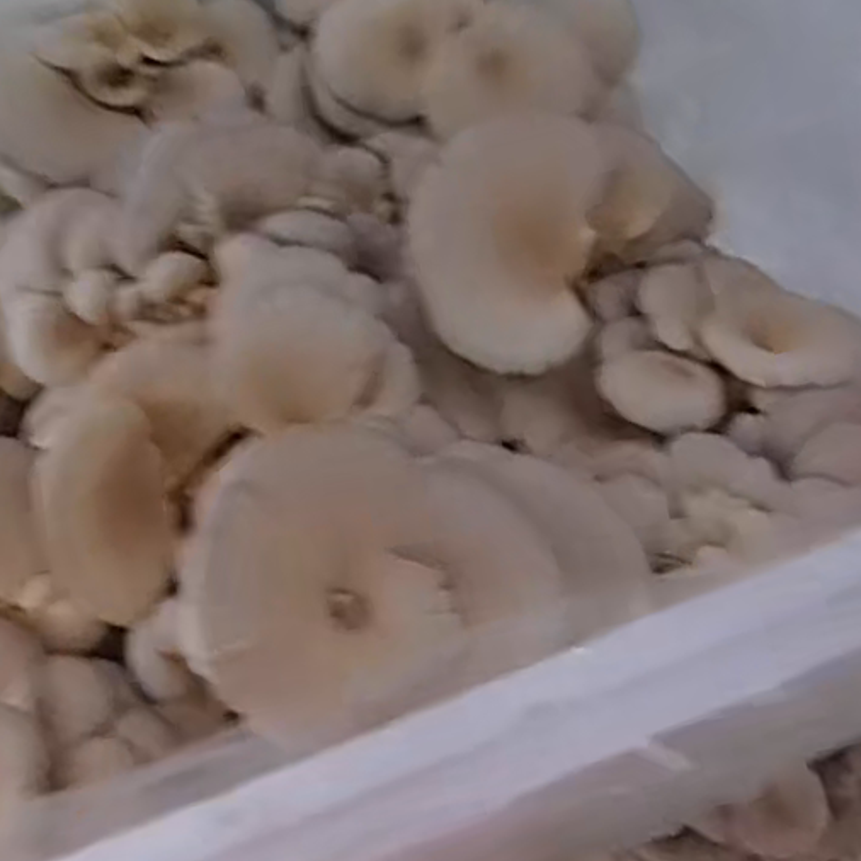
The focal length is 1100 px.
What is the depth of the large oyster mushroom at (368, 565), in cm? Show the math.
Edges: (179, 582), (563, 584)
Actual span ≈ 12.1 cm
Apparent span = sqrt((563 - 179)^2 + (584 - 582)^2) = 384 px
Depth = focal length * actual span / apparent span = 1100 * 12.1 / 384 = 34.7 cm
